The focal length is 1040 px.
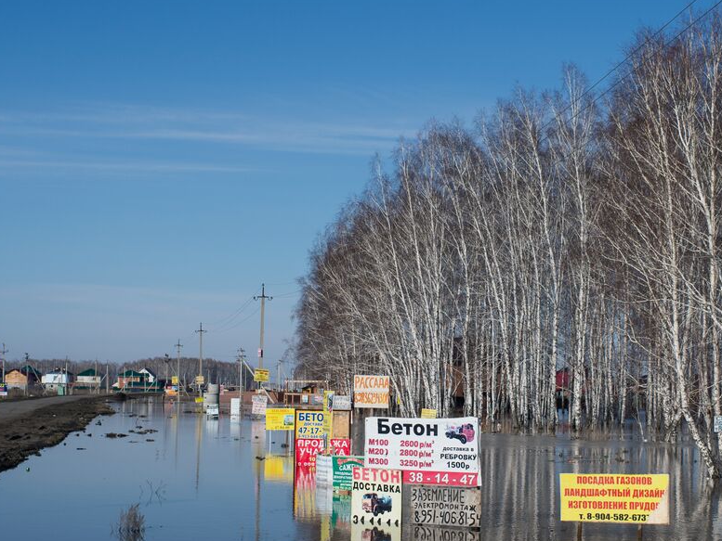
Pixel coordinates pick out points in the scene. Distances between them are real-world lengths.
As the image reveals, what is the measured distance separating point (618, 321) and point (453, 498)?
38.1 m

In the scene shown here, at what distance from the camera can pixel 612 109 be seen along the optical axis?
35.2 meters

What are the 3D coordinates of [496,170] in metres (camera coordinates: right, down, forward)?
(6.84, -5.03, 52.41)

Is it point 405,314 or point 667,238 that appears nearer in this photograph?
point 667,238

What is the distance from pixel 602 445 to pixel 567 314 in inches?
741

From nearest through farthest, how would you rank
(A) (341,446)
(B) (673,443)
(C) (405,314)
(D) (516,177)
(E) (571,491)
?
(E) (571,491), (A) (341,446), (B) (673,443), (D) (516,177), (C) (405,314)

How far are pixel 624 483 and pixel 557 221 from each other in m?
35.5

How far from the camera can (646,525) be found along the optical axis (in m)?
16.3

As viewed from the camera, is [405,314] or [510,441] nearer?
[510,441]

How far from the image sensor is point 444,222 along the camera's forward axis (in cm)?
5607

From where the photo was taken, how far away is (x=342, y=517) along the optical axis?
739 inches

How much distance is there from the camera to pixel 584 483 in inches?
608

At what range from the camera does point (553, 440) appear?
42.9m

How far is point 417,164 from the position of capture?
183 feet

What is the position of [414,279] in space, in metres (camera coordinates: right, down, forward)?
(3.07, 0.53, 58.89)

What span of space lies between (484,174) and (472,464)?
3950 cm

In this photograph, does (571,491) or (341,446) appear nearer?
(571,491)

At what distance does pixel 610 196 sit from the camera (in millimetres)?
31759

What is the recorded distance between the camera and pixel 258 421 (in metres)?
56.4

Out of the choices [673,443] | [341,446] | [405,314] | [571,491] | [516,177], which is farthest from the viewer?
[405,314]

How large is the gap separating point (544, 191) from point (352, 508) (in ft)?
109

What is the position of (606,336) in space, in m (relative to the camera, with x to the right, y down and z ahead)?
(12.79, 3.43, 53.68)

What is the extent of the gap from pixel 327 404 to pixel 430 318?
83.3ft
